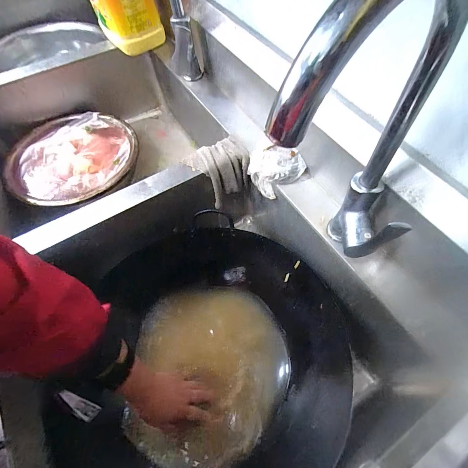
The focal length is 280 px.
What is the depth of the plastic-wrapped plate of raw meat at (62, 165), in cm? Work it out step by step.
Edge pixels: (4, 182), (137, 137)
Real span ≈ 39.6 cm
Span in the image = √((137 − 4)² + (182 − 137)²) = 140 px
Depth = focal length × real span ÷ span in the image = 280 × 39.6 ÷ 140 = 79.2 cm
